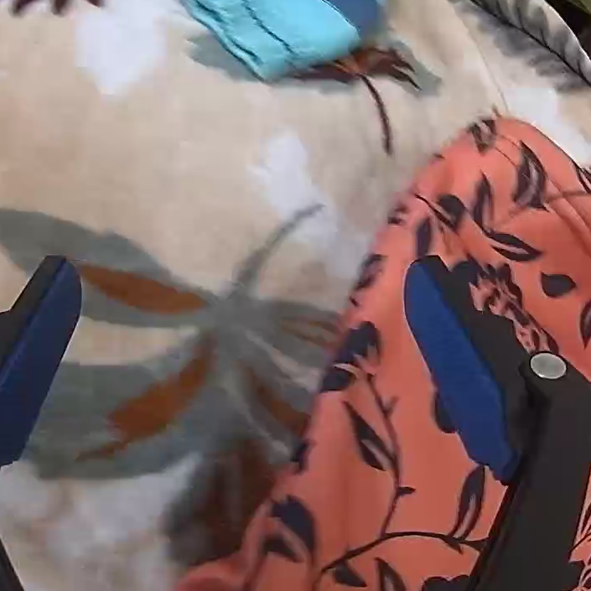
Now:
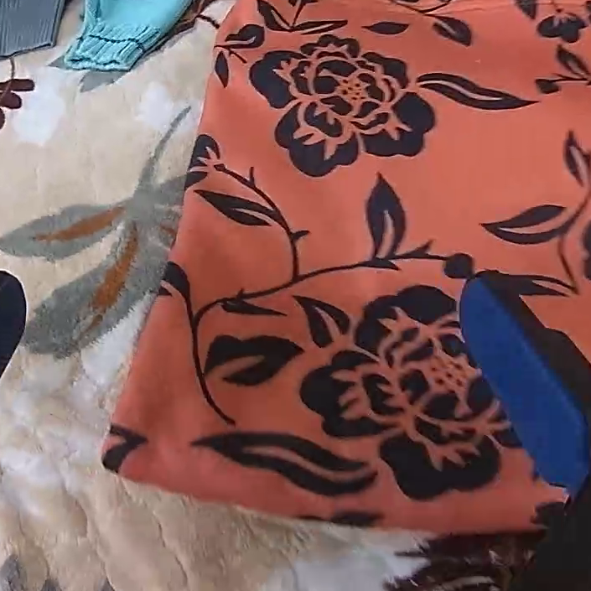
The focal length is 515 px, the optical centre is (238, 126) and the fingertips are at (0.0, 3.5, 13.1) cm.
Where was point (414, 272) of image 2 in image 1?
[470, 561]
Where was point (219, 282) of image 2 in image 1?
[337, 539]
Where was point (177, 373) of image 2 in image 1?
out of view
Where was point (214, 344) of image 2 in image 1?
out of view
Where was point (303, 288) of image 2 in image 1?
[384, 550]
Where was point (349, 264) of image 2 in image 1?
[428, 532]
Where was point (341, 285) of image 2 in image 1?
[413, 554]
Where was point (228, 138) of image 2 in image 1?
[391, 345]
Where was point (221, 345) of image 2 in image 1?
out of view
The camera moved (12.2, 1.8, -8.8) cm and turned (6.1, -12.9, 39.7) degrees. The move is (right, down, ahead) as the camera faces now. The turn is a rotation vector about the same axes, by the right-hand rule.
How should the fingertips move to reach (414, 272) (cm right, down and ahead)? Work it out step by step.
Match in image 1: (470, 561)
Lens distortion: too large to triangulate
Estimated depth ≈ 16.6 cm
Right of the camera ≈ 6.1 cm
Down from the camera ≈ 5.0 cm
Offset = (right, down, depth) − fingertips = (6.1, 5.0, 16.6) − (0.0, 3.5, 13.1) = (6.1, 1.5, 3.5) cm
If I closed now, would that point be between the fingertips? no
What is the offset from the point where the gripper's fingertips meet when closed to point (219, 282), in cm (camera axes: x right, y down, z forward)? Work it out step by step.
Match in image 1: (337, 539)
Lens distortion: too large to triangulate
Estimated depth ≈ 16.8 cm
Right of the camera = (x − centre x) × depth / focal length = (219 − 238) × 16.8 / 515 = -0.6 cm
Down from the camera = (y − centre y) × depth / focal length = (282 − 126) × 16.8 / 515 = 5.1 cm
Offset = (right, down, depth) − fingertips = (-0.6, 5.1, 16.8) − (0.0, 3.5, 13.1) = (-0.6, 1.6, 3.7) cm
If I closed now, would that point be between the fingertips? no
